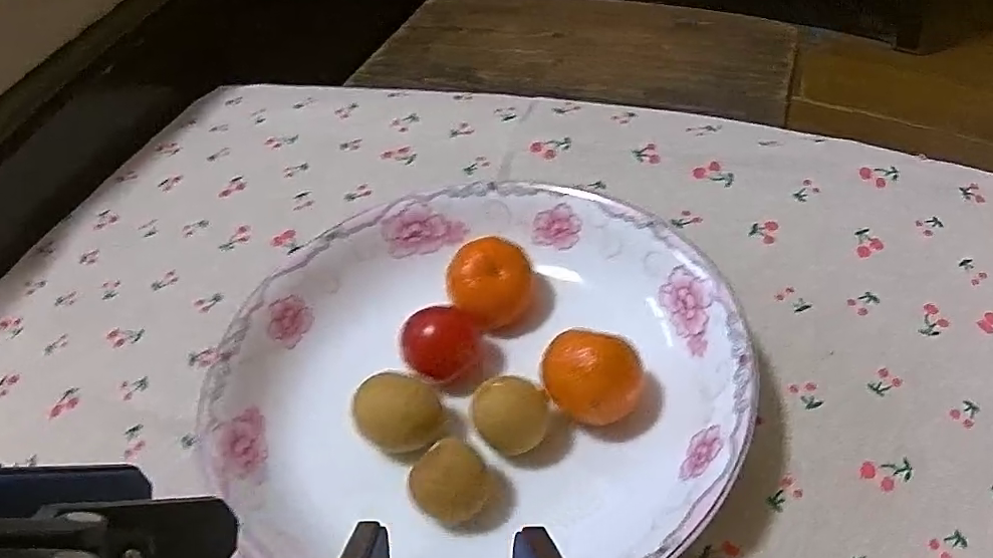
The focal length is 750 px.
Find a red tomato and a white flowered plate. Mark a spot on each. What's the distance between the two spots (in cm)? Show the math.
Red tomato: pixel (438, 335), depth ≈ 26.0 cm
White flowered plate: pixel (622, 498), depth ≈ 22.9 cm
Difference across the image ≈ 7.8 cm
Depth difference = 26.0 - 22.9 = 3.1 cm
Distance = √(difference across the image² + depth difference²) = √(7.8² + 3.1²) = 8.4 cm
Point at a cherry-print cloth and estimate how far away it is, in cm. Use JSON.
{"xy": [984, 467], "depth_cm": 21.1}
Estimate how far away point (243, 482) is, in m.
0.238
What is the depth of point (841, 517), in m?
0.216
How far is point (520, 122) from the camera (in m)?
0.373
